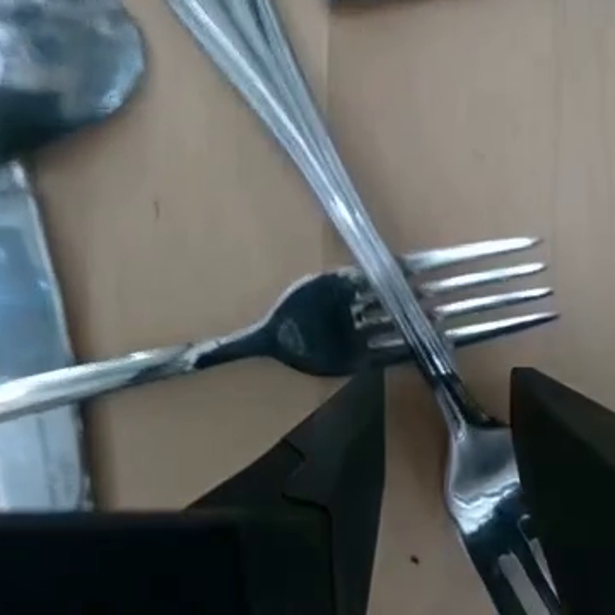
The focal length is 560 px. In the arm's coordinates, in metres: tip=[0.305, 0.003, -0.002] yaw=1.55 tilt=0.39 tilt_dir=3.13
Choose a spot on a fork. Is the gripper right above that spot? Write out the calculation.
Fork: at (322, 332)
Where the gripper would land: (446, 400)
Offset right in the picture ≈ -0.023 m
Offset up in the picture ≈ 0.014 m
Picture right, in the arm's axes = (cos(yaw), sin(yaw)) = (cos(1.55), sin(1.55)) = (0.021, 1.000)
Picture up, in the arm's axes = (-sin(yaw), cos(yaw)) = (-1.000, 0.021)
Move = offset right · picture right + offset up · picture up = -0.023 · (0.021, 1.000) + 0.014 · (-1.000, 0.021) = (-0.014, -0.023) m
Target = tip + move = (0.305, 0.003) + (-0.014, -0.023) = (0.291, -0.020) m
Length of the move = √((-0.014)² + (-0.023)²) = 0.027 m
Lined up (within 0.02 m)? 0.027 ≥ 0.02, so no
